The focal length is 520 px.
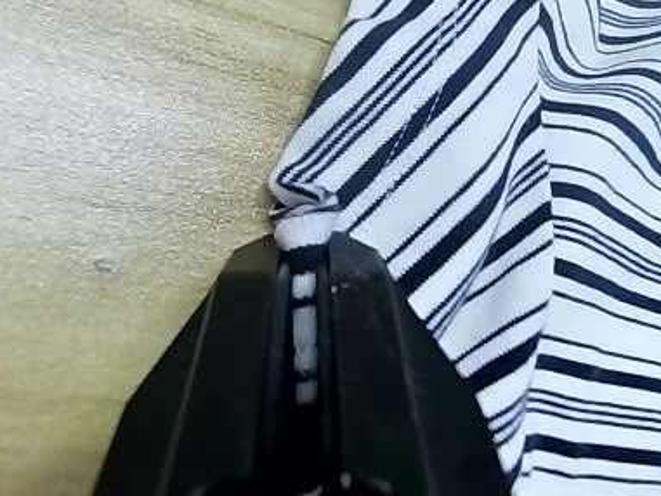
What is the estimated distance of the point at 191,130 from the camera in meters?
0.093

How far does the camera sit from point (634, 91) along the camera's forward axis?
134mm

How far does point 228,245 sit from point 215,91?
2.9 centimetres

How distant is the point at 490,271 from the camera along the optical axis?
0.350ft

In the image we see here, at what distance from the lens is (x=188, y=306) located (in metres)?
0.091

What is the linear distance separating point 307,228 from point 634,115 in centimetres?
9.6

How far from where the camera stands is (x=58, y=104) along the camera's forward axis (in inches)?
3.27

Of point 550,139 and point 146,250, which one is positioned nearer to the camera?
point 146,250

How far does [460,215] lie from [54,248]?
7.2 cm

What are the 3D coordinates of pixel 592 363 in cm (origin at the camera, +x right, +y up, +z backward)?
(5.9, -2.6, -12.1)

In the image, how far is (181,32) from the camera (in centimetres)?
9.3

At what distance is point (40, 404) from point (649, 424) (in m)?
0.130

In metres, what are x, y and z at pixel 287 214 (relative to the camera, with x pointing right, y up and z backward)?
(-0.008, 0.006, -0.096)

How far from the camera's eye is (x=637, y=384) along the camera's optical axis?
0.128 m

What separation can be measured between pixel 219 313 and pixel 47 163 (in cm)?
3.8

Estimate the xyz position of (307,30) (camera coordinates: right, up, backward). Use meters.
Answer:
(-0.005, 0.044, -0.103)

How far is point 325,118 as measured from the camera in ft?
0.325

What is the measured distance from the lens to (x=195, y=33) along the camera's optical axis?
94mm

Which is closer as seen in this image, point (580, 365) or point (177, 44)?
point (177, 44)
